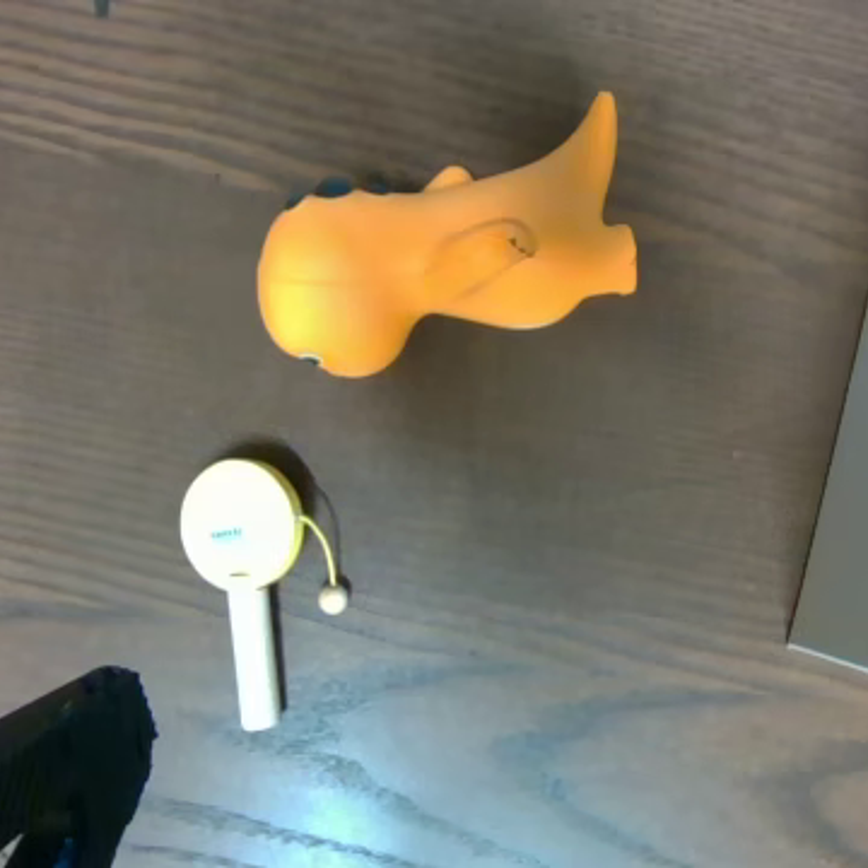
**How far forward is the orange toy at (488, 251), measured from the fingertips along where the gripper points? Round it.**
19 centimeters.

